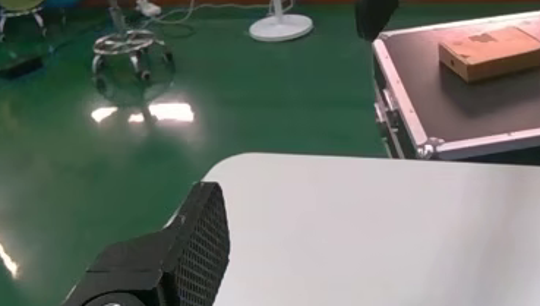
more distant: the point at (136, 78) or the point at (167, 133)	The point at (136, 78)
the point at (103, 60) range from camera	11 feet
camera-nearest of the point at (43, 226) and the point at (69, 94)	The point at (43, 226)
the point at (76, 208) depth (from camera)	8 feet
